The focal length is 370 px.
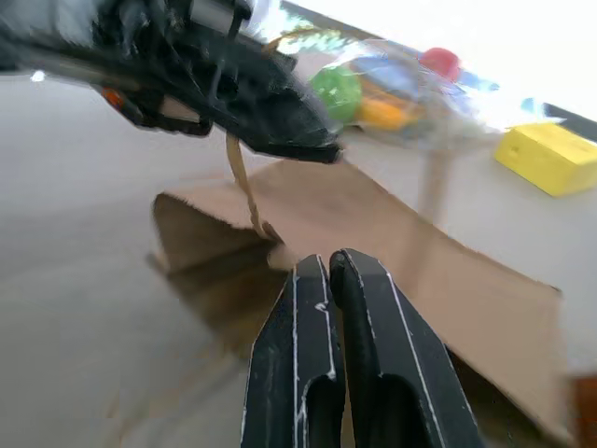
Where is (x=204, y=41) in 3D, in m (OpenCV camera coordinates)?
(-0.030, -0.061, 0.123)

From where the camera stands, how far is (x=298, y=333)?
0.209 ft

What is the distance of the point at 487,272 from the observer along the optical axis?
0.25 meters

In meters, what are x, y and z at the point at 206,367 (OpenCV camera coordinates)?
(-0.044, 0.073, 0.188)

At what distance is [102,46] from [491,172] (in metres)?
0.44

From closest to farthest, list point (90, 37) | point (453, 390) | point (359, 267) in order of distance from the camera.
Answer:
point (453, 390) < point (359, 267) < point (90, 37)

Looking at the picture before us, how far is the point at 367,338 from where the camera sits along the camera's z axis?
0.211ft

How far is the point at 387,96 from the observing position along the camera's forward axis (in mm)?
438

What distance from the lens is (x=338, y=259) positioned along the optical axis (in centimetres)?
9.1

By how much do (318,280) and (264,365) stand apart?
0.074 ft

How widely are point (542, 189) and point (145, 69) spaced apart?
1.492ft

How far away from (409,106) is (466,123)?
7.3cm

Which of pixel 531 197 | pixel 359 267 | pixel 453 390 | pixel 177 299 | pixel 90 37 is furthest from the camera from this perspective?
pixel 531 197

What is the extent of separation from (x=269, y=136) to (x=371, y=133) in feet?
1.19

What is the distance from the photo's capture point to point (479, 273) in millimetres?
247

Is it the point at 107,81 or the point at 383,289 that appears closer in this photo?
the point at 383,289

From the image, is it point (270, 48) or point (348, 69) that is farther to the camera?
point (348, 69)

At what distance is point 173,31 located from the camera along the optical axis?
121 mm

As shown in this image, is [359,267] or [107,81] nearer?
[359,267]

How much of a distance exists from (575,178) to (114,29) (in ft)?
1.54

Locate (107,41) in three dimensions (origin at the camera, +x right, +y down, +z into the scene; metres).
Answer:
(-0.062, -0.061, 0.122)

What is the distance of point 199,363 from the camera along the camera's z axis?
0.618 feet

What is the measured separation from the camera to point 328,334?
0.209 ft
